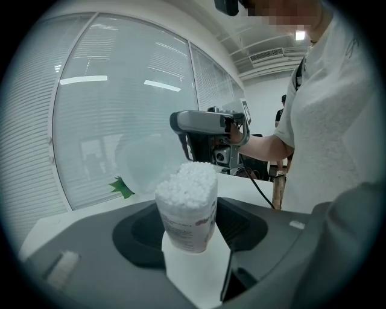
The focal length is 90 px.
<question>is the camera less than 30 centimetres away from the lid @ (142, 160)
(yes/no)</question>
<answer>no</answer>
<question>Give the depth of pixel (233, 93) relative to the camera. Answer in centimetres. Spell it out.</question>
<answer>one hundred fifty-three centimetres</answer>
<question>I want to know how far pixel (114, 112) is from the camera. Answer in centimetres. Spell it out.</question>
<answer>forty centimetres</answer>
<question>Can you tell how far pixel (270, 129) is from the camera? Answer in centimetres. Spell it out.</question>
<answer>two hundred three centimetres</answer>
